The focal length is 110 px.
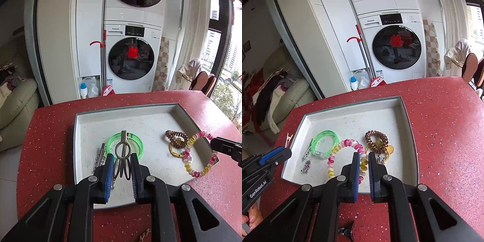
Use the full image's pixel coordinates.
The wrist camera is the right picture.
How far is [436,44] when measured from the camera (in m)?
0.82

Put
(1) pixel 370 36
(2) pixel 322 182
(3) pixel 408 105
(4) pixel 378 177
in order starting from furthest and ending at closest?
(1) pixel 370 36
(3) pixel 408 105
(2) pixel 322 182
(4) pixel 378 177

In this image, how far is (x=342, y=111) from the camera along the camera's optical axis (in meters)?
0.31

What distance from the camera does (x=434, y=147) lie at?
193 millimetres

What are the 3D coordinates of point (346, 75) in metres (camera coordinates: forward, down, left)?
(1.074, -0.458, 0.169)

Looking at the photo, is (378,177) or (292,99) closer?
(378,177)

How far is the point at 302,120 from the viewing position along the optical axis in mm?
319

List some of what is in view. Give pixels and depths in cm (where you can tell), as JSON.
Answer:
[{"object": "coil bracelet", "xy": [347, 144]}, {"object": "tray", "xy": [406, 115], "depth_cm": 22.6}, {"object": "green bangle", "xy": [325, 143]}, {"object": "brown coil tie", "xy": [376, 139]}]

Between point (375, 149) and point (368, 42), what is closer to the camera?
point (375, 149)

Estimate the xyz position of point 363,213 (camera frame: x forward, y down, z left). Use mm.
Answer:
(149, 159, 0)

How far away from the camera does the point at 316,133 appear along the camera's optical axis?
1.014 ft

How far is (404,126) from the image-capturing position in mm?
238

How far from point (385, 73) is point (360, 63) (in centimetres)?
28.8

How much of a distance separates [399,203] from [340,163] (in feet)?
0.65

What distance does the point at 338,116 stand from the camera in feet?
1.07

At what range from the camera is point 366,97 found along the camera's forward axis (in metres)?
0.36

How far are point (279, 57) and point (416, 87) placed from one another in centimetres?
160.5

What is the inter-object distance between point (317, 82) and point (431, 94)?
3.303 feet
